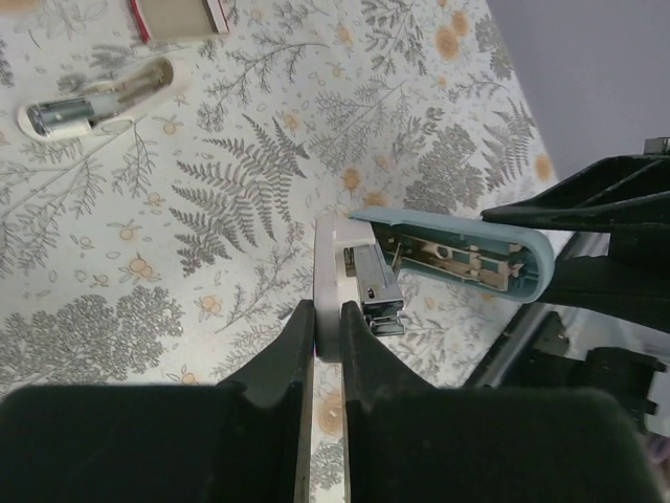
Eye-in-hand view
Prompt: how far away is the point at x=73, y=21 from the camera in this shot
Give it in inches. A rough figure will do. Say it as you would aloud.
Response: Eleven inches.

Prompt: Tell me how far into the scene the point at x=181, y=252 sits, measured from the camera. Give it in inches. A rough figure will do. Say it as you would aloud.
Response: Twelve inches.

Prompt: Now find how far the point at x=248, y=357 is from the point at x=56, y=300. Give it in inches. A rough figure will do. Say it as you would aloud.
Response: Six inches.

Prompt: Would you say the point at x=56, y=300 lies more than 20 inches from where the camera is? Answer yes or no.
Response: No.

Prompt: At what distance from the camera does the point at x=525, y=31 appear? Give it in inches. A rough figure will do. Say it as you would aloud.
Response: Twenty-three inches.

